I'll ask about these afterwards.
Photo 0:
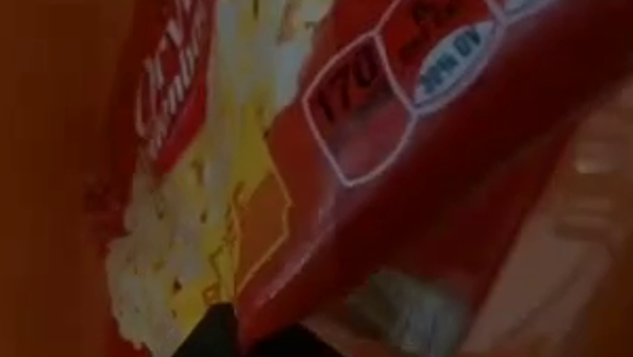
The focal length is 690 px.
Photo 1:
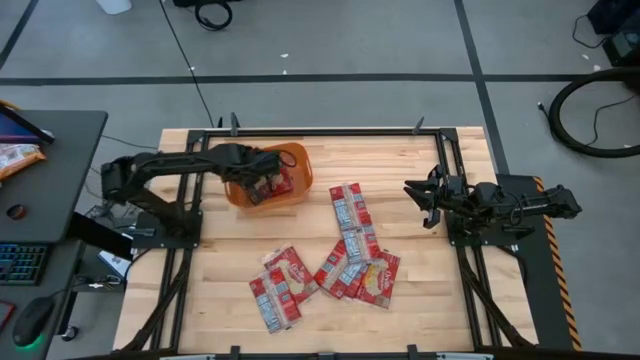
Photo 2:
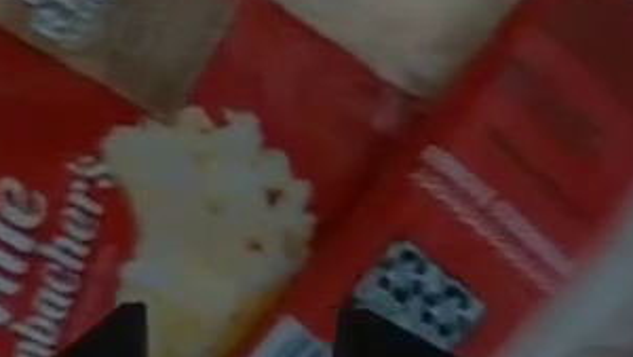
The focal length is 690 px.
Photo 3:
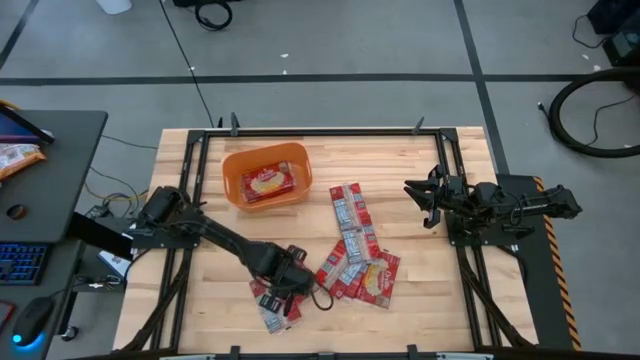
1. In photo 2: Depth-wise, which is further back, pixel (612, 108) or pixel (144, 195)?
pixel (612, 108)
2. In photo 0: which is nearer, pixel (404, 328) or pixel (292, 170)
pixel (292, 170)
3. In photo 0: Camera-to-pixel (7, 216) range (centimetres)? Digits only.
16.9
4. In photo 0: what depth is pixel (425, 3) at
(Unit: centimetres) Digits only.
9.0
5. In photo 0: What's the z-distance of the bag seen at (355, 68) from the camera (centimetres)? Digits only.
9.5
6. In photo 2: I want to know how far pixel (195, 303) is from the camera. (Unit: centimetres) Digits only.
15.0
